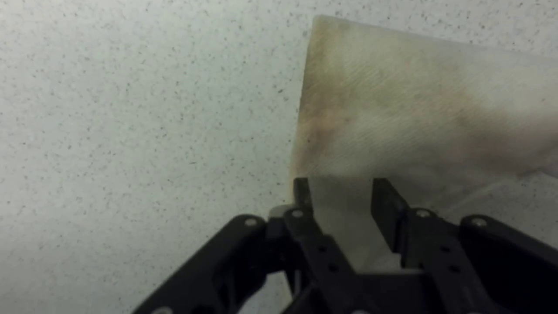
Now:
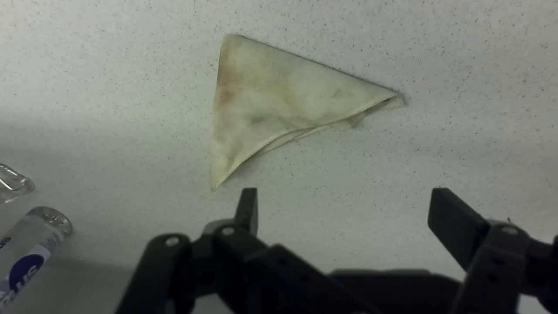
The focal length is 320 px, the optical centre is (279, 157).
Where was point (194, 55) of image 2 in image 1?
[249, 77]
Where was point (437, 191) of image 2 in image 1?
on the gripper
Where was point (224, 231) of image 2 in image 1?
on the gripper
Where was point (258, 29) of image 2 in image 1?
[370, 6]
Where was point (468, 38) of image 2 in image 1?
out of view
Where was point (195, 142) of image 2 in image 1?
hidden
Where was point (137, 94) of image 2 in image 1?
[146, 166]
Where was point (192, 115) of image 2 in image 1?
[244, 192]
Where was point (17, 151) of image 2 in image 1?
out of view
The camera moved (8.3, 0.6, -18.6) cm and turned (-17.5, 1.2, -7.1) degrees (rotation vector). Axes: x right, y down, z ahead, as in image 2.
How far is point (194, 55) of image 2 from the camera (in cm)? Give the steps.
In image 1: (249, 77)
Lens distortion: small
With the camera's turn undone = (249, 77) rotated by (17.5, -1.2, 7.1) degrees = (256, -44)
Parallax in y = -44 - 55 = -99 px
Pixels from centre = -44 - 157 = -201 px
Depth = (focal length * move down - pixels from centre * move ahead) / parallax = (320 * 0.6 - (-201) * (-18.6)) / (-99) = (192 - 3738.6) / (-99) = -3546.6 / (-99) = 35.8 cm
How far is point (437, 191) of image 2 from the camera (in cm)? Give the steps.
In image 1: it moves with the camera, so can't triangulate
Depth by eye ≈ 15.3 cm
